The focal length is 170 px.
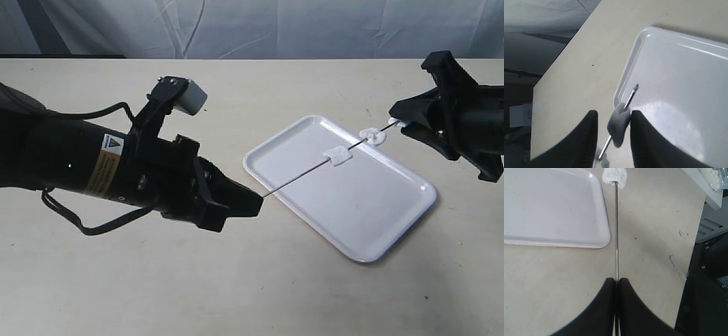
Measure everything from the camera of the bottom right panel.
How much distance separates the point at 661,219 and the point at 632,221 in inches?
4.17

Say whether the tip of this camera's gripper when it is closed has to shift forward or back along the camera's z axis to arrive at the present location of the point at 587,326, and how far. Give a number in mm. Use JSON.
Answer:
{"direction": "back", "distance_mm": 56}

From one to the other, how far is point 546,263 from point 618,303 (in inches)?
7.44

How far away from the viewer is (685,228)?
0.501 m

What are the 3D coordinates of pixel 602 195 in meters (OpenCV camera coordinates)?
(-0.028, -0.107, 0.379)

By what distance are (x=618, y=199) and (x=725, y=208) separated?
4.201 ft

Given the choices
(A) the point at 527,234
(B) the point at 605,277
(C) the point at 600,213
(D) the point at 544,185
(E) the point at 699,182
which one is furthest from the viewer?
(E) the point at 699,182

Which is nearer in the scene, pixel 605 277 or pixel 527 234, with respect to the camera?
pixel 527 234

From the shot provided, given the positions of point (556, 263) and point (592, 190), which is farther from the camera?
point (592, 190)

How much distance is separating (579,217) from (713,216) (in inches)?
56.58

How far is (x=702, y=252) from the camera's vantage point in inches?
17.26

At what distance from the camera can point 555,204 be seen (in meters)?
0.310

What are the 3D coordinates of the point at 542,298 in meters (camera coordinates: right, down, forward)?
(-0.099, 0.073, 0.234)

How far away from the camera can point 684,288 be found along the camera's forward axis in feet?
1.252

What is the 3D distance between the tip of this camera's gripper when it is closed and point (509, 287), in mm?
172

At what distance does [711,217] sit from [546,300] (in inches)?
61.01

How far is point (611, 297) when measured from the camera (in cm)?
8.9

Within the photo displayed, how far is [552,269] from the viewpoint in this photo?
0.848ft

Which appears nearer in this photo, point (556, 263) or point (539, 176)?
point (556, 263)

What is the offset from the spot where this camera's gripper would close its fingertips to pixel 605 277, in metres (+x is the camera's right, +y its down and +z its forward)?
(-0.019, 0.026, 0.176)

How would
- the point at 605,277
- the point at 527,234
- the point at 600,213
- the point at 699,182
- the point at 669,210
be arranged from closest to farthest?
the point at 527,234, the point at 605,277, the point at 600,213, the point at 669,210, the point at 699,182

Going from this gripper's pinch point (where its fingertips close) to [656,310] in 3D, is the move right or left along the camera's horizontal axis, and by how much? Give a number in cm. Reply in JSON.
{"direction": "right", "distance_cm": 7.4}

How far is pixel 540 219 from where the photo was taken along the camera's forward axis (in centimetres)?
28.4

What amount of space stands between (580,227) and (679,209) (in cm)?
35.2

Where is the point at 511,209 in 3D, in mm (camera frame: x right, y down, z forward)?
(-160, -54, 268)

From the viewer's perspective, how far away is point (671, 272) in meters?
0.385

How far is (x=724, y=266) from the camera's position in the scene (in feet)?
1.247
